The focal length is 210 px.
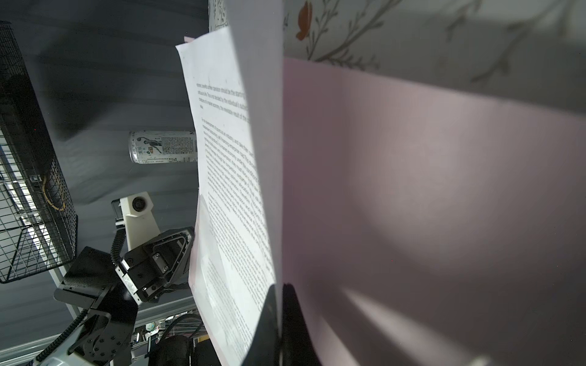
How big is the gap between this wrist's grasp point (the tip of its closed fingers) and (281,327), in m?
0.027

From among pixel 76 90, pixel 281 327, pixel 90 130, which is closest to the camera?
pixel 281 327

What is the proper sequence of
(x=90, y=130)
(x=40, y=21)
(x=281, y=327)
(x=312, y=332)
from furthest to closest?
(x=90, y=130) > (x=40, y=21) > (x=312, y=332) > (x=281, y=327)

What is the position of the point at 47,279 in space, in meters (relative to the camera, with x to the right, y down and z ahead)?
(-0.612, 0.248, 0.534)

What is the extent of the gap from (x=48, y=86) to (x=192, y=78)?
0.432m

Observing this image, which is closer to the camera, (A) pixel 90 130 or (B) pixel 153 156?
(B) pixel 153 156

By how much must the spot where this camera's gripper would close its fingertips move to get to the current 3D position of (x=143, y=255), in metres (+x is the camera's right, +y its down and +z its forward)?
(-0.189, 0.048, 0.188)

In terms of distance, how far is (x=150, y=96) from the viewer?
44.9cm

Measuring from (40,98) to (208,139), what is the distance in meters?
0.471

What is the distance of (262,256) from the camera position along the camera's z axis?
0.113 m

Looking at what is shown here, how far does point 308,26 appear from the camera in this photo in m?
0.100

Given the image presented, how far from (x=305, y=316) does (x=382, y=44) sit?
4.66 inches

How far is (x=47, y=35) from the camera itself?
353mm

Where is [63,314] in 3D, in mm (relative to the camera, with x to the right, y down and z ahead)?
(-639, 374, 599)

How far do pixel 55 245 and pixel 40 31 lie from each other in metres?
0.349

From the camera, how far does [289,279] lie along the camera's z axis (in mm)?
120

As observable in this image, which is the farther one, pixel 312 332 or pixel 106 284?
pixel 106 284

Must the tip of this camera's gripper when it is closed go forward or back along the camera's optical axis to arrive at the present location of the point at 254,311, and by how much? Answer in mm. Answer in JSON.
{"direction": "forward", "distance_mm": 37}

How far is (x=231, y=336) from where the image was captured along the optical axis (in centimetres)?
17.3

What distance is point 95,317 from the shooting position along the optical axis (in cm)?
31.1

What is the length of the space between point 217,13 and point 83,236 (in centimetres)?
59.9

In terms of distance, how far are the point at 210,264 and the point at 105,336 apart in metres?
0.269

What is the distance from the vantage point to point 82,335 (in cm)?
31.2

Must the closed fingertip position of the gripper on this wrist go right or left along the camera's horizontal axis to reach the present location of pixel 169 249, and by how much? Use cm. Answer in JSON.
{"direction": "left", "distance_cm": 15.8}

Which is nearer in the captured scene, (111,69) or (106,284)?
(106,284)

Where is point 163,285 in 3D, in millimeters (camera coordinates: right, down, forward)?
(-162, 136, 280)

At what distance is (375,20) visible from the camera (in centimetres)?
6.7
